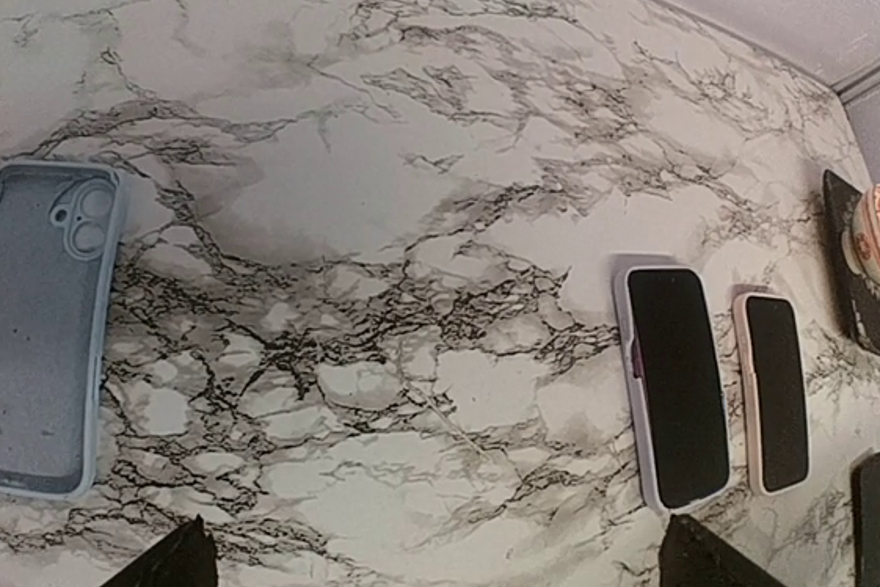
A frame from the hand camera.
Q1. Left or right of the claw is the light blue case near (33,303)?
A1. I'd say left.

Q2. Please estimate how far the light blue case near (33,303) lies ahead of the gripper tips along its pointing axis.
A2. Looks like 0.107 m.

